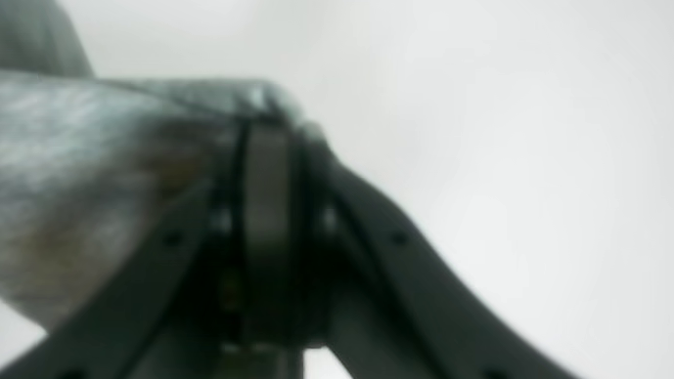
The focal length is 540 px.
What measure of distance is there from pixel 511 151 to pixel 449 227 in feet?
0.21

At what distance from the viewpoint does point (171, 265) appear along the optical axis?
0.257 ft

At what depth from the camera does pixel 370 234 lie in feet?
0.28

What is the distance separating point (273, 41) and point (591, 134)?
0.688 ft

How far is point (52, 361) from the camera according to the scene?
0.06 meters

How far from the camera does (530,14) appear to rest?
360 millimetres

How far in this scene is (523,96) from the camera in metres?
0.35

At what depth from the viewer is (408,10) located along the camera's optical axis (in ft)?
1.09

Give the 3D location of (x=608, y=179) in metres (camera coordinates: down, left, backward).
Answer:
(-0.006, -0.169, -0.352)

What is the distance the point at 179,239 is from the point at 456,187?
250 mm

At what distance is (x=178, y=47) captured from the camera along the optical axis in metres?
0.28

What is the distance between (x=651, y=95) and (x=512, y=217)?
0.470 feet

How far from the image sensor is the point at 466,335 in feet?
0.22

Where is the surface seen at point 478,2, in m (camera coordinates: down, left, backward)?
(-0.119, -0.089, -0.349)

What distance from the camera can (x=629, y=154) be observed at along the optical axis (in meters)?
0.36

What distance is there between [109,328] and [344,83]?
0.26 m

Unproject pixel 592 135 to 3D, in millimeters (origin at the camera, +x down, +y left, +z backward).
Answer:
(-34, -160, -355)
